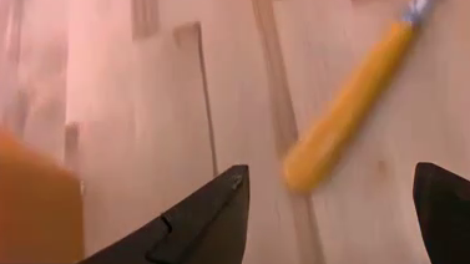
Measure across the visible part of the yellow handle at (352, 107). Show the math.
Real size ≈ 9.7 cm
Edge pixels: (289, 185), (413, 34)
Size in pixels = √((413 - 289)² + (185 - 34)²) = 195 px
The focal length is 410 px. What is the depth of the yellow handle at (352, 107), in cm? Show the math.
Distance = focal length · real size / size in pixels = 410 · 9.7 / 195 = 20.4 cm
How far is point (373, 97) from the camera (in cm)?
19.4
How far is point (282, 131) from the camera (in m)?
0.202
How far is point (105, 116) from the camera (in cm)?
22.7
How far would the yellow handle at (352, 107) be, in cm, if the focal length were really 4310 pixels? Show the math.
Distance = focal length · real size / size in pixels = 4310 · 9.7 / 195 = 214.4 cm
